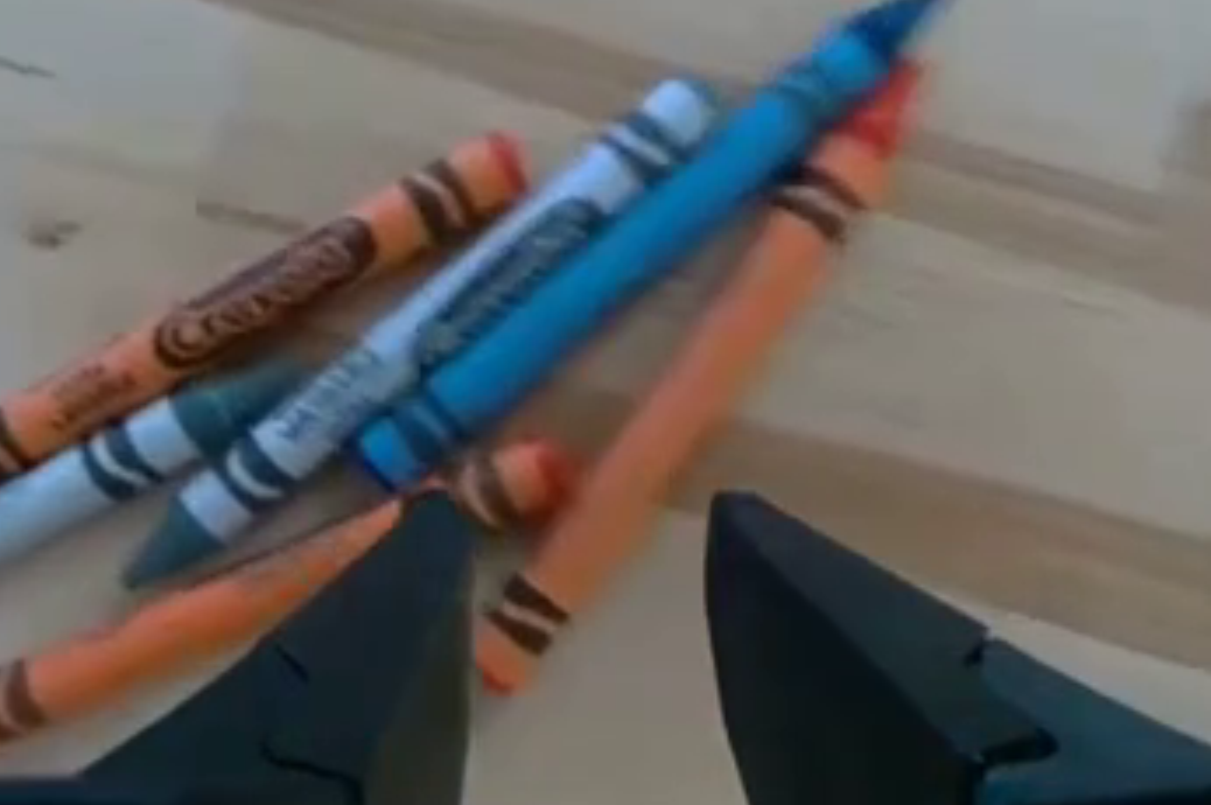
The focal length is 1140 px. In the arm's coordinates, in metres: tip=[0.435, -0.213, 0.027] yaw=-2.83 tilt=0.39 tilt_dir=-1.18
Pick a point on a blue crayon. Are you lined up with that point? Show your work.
Blue crayon: at (470, 393)
Where the gripper would land: (594, 507)
Error right in the image ≈ -0.014 m
Error up in the image ≈ 0.014 m
Image right, in the arm's axes = (cos(yaw), sin(yaw)) = (cos(-2.83), sin(-2.83)) = (-0.952, -0.307)
Image up, in the arm's axes = (-sin(yaw), cos(yaw)) = (0.307, -0.952)
Move = error right · image right + error up · image up = -0.014 · (-0.952, -0.307) + 0.014 · (0.307, -0.952) = (0.018, -0.009) m
Goal = tip + move = (0.435, -0.213) + (0.018, -0.009) = (0.453, -0.222) m
Distance to move = √(0.018² + (-0.009)²) = 0.02012 m
Lined up (within 0.02 m)? 0.02012 ≥ 0.02, so no
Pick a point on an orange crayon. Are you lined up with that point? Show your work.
Orange crayon: at (432, 208)
Where the gripper would land: (594, 507)
Error right in the image ≈ -0.020 m
Error up in the image ≈ 0.036 m
Image right, in the arm's axes = (cos(yaw), sin(yaw)) = (cos(-2.83), sin(-2.83)) = (-0.952, -0.307)
Image up, in the arm's axes = (-sin(yaw), cos(yaw)) = (0.307, -0.952)
Move = error right · image right + error up · image up = -0.020 · (-0.952, -0.307) + 0.036 · (0.307, -0.952) = (0.030, -0.028) m
Goal = tip + move = (0.435, -0.213) + (0.030, -0.028) = (0.465, -0.241) m
Distance to move = √(0.030² + (-0.028)²) = 0.041 m
Lined up (within 0.02 m)? 0.041 ≥ 0.02, so no
